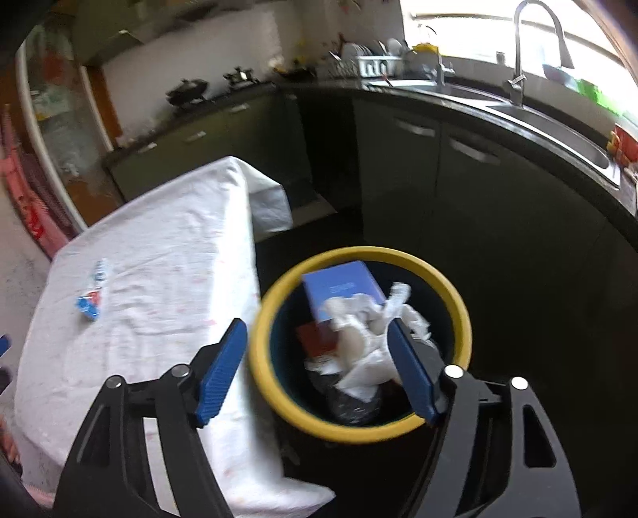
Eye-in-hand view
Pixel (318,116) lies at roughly 1.0 m from the camera.
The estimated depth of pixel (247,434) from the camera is 0.2 m.
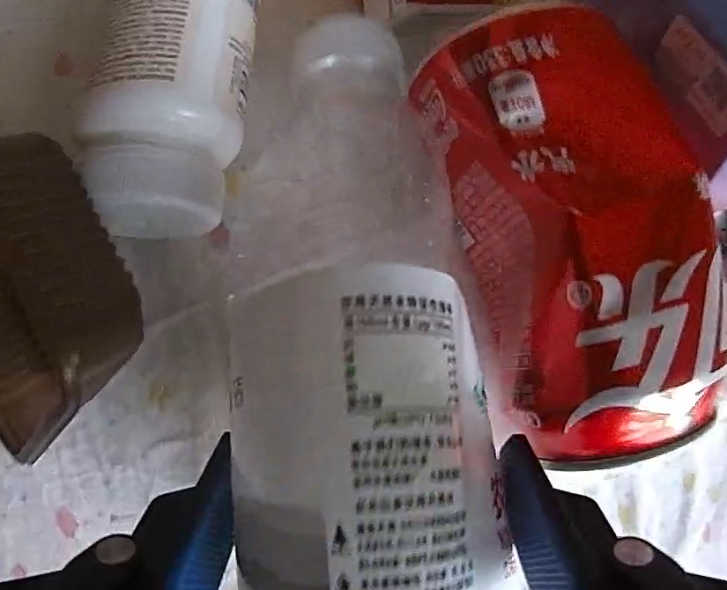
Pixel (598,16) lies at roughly 0.1 m from the camera.
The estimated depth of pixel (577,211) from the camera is 0.1 m.
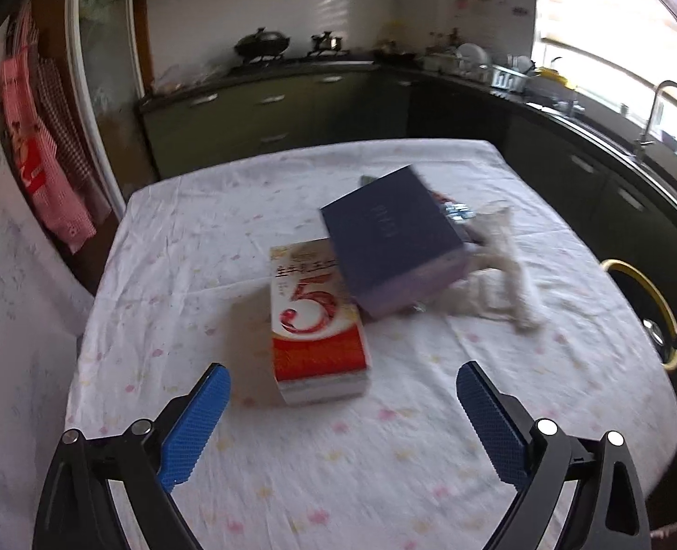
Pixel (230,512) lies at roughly 0.1 m from the camera.
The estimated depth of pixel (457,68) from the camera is 1.1 m.
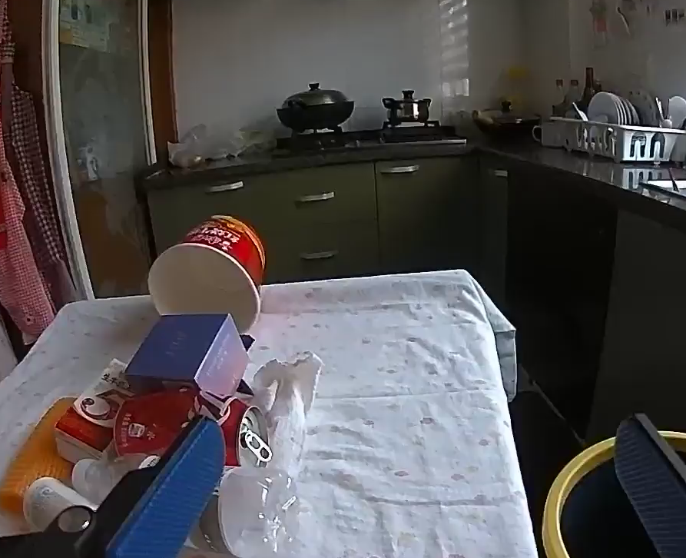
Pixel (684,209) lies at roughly 0.7 m from the camera.
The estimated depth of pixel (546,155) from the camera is 1.3 m.
